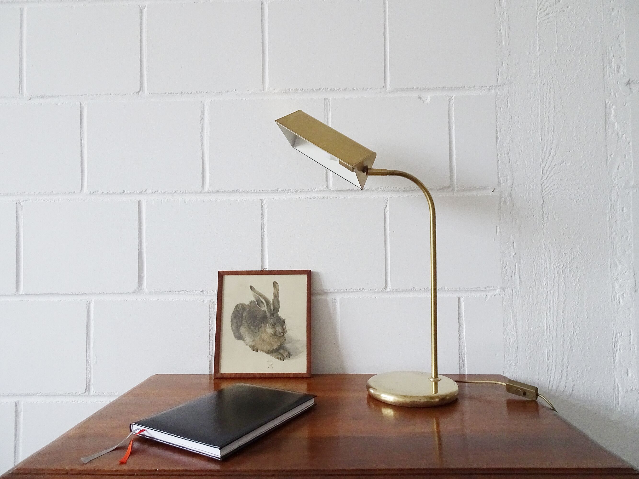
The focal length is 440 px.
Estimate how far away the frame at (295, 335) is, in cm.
91.0
